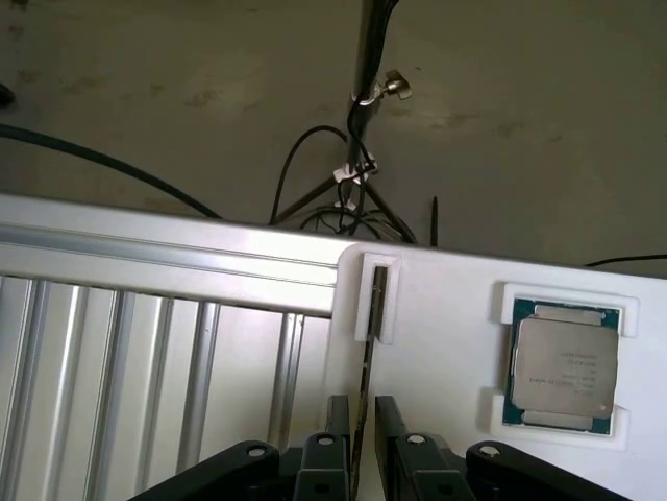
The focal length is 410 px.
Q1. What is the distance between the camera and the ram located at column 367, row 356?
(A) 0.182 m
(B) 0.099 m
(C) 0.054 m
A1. (A)

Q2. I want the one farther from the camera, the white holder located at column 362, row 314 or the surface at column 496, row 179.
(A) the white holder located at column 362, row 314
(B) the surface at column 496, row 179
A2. (B)

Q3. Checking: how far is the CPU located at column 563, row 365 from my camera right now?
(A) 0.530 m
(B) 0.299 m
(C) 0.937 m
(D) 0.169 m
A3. (D)

